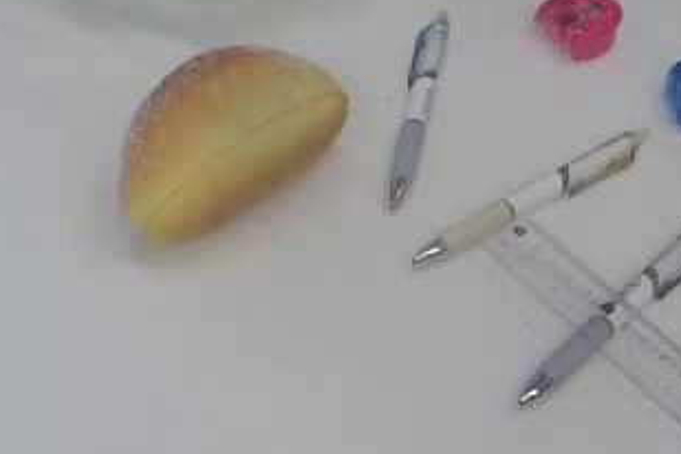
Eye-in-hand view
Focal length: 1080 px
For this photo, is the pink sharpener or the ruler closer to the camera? ruler
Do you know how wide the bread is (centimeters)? 6.5
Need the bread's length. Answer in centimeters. 10.3
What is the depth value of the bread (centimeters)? 44.8
